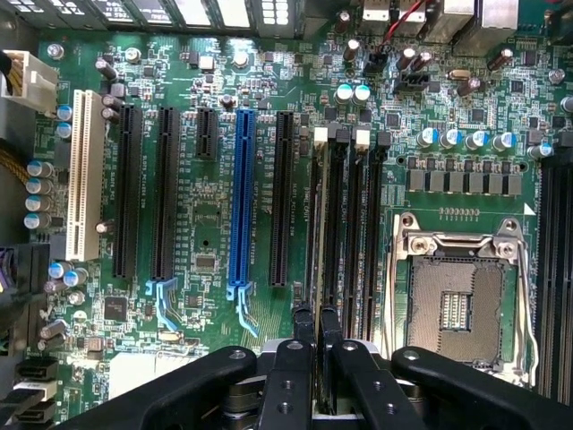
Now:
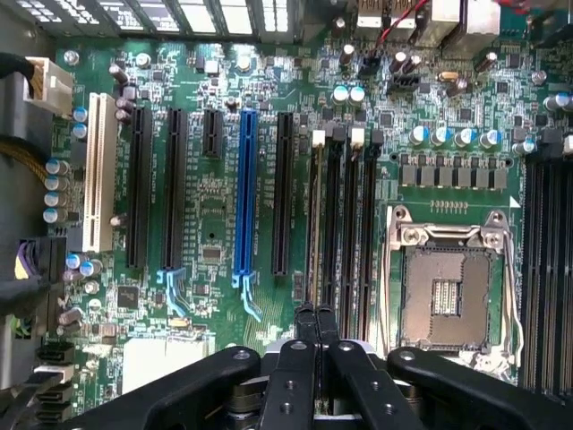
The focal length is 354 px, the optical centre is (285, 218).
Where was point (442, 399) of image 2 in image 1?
on the gripper
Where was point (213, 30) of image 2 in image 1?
[208, 22]
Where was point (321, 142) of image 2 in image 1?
[325, 142]
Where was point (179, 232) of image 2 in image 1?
[170, 239]
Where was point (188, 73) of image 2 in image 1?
[181, 68]
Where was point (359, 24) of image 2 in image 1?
[365, 17]
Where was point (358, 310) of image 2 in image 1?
[361, 324]
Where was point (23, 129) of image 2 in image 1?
[2, 128]
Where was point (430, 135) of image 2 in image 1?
[439, 137]
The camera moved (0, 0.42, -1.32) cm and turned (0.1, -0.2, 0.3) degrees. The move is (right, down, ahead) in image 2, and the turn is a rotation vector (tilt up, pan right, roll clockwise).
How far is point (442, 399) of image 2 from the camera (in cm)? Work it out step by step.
In image 1: it moves with the camera, so can't triangulate
Estimated depth ≈ 9.2 cm
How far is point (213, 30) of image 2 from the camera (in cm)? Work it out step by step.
In image 1: (208, 22)
Lens distortion: small
Corrected for the turn = (208, 22) rotated by (-0.1, 0.2, -0.3) degrees = (208, 23)
Disparity in y = 23 - 30 = -7 px, too small to triangulate
Estimated depth ≈ 19.4 cm
